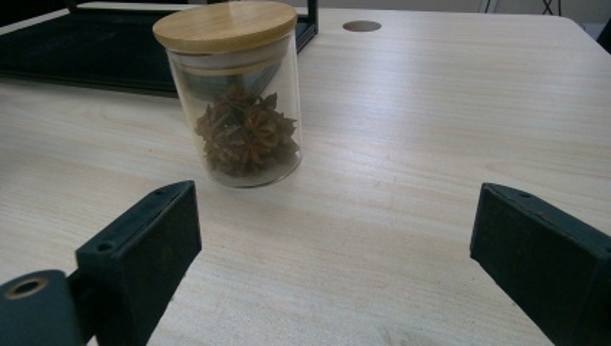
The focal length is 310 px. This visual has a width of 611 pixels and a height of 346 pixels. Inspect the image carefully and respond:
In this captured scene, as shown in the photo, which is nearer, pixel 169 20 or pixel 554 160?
pixel 169 20

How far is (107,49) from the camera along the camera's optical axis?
351 millimetres

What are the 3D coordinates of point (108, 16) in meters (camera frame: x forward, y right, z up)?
(0.453, -0.286, 0.228)

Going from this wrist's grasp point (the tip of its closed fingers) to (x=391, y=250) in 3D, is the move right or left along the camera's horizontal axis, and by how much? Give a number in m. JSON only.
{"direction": "right", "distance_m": 0.032}

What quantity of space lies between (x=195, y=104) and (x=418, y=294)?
5.30 inches

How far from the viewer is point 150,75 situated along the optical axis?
0.291 metres

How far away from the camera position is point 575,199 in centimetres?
16.6

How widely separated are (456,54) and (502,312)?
0.904 ft

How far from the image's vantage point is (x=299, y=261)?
0.145m

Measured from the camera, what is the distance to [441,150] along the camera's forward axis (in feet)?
0.661

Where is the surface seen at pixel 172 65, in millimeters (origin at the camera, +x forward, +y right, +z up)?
(147, -63, 51)

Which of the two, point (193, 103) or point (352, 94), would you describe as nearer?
point (193, 103)

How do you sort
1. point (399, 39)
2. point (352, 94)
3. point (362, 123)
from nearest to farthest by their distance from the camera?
point (362, 123) < point (352, 94) < point (399, 39)

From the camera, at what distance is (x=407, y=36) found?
366 mm

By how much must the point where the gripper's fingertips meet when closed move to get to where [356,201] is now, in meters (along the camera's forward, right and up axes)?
(0.059, 0.019, -0.009)

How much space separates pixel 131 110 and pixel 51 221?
0.121 meters

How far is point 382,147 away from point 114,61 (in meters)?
0.292

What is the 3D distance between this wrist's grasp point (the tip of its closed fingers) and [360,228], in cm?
5.4

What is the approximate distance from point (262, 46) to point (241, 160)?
0.062 meters

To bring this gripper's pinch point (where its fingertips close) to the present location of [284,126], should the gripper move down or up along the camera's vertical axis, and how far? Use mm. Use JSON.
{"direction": "up", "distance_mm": 32}

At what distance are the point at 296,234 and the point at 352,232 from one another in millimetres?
28

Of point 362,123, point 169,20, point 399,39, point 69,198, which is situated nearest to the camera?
point 169,20

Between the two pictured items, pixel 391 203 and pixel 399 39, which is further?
pixel 399 39

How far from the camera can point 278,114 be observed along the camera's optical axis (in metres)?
0.163

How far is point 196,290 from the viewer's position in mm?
136

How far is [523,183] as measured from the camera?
17.6cm

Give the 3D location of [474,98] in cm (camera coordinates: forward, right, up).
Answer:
(24.9, 13.6, 6.0)
